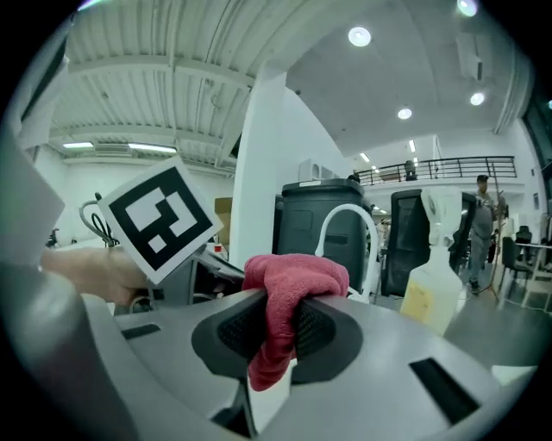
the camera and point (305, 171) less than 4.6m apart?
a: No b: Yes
b

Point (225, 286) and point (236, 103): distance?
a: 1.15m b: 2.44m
b

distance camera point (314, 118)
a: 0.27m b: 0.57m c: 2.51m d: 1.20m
c

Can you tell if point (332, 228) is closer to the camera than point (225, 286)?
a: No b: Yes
a

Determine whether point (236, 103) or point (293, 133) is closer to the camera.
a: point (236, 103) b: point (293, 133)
a

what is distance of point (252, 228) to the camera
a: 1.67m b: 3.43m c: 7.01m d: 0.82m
d

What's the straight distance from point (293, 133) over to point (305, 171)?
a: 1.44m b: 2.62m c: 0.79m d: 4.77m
c

